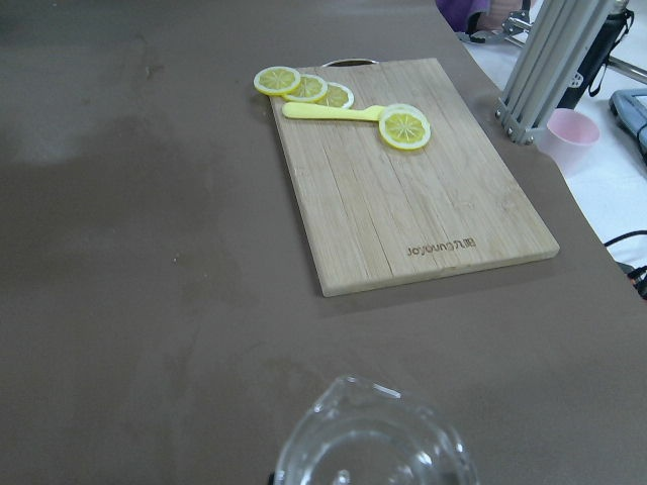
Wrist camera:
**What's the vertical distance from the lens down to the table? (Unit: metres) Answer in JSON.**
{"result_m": 0.367}

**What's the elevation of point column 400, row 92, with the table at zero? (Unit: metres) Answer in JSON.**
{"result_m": 0.017}

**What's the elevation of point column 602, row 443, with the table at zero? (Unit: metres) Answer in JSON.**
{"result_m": 0.000}

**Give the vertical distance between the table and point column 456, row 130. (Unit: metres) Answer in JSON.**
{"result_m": 0.018}

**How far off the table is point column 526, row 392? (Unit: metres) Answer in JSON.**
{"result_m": 0.000}

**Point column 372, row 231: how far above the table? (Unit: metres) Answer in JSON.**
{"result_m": 0.017}

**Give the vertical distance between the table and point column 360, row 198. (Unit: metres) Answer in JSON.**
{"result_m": 0.017}

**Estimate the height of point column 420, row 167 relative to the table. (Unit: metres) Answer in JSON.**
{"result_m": 0.018}

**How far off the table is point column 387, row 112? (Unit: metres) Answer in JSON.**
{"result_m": 0.032}

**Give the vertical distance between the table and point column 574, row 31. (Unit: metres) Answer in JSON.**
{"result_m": 0.148}

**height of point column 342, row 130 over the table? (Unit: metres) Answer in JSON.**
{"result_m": 0.017}

